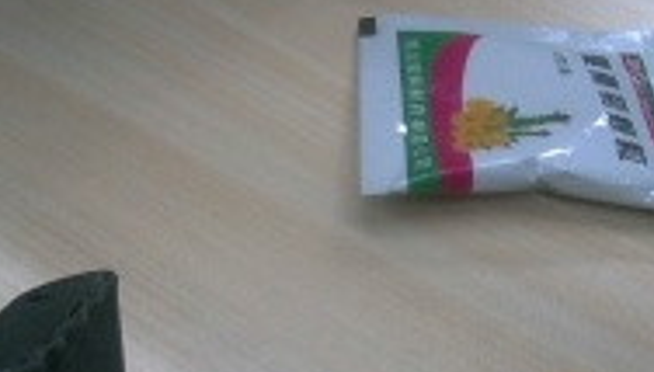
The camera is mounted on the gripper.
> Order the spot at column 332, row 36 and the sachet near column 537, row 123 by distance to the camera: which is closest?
the sachet near column 537, row 123
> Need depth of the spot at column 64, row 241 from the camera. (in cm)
about 15.7 cm
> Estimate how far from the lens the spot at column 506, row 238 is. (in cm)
about 16.0 cm
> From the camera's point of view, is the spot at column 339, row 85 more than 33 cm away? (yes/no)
no
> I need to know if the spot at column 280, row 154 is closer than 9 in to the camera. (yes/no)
yes
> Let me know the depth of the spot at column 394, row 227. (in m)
about 0.161 m
